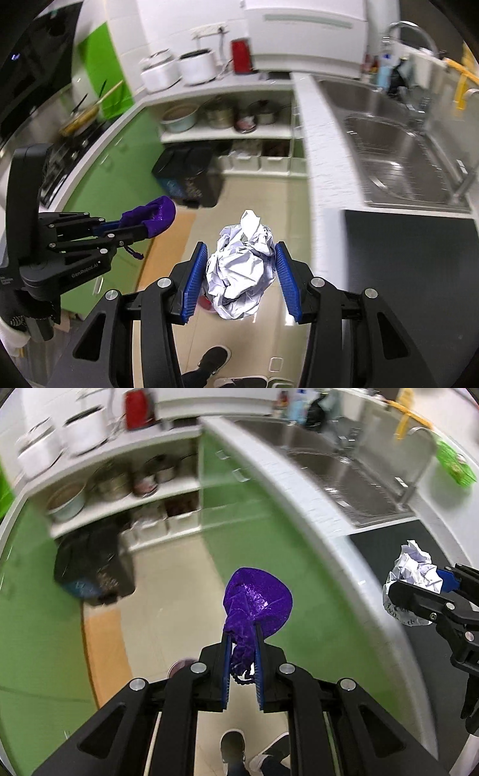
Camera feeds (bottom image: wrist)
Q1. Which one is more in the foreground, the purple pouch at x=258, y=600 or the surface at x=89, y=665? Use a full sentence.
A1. Depth-wise, of the purple pouch at x=258, y=600 and the surface at x=89, y=665, the nearer is the purple pouch at x=258, y=600.

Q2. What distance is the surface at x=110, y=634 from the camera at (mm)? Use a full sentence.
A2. The picture puts the surface at x=110, y=634 at a depth of 931 millimeters.

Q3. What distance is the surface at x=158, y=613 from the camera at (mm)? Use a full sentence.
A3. In camera coordinates, the surface at x=158, y=613 has a depth of 1039 millimeters.

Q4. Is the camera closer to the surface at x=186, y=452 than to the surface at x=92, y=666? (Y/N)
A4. N.

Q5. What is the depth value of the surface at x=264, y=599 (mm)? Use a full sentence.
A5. The range from the camera to the surface at x=264, y=599 is 132 millimeters.

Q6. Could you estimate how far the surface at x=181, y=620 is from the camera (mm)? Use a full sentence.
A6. The distance from the camera to the surface at x=181, y=620 comes out to 1033 millimeters.

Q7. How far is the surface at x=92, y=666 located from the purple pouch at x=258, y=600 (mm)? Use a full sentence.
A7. Taking depth into account, the surface at x=92, y=666 and the purple pouch at x=258, y=600 are 1176 millimeters apart.

